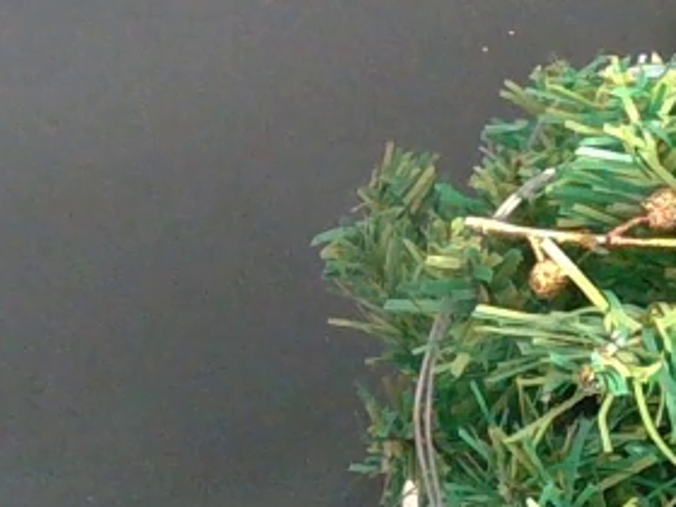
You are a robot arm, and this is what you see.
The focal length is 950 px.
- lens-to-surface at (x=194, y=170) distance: 47 cm.
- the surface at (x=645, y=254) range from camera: 20 cm.
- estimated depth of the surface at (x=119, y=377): 42 cm.
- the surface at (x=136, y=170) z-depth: 47 cm.
